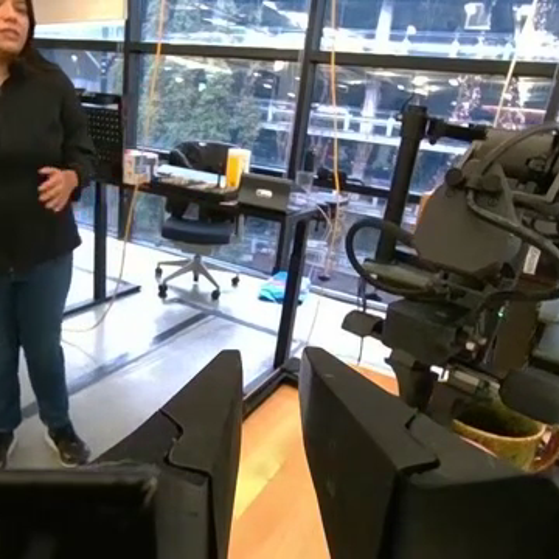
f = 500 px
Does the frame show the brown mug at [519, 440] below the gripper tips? yes
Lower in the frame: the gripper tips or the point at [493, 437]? the point at [493, 437]
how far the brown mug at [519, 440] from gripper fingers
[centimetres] ~40.4 cm
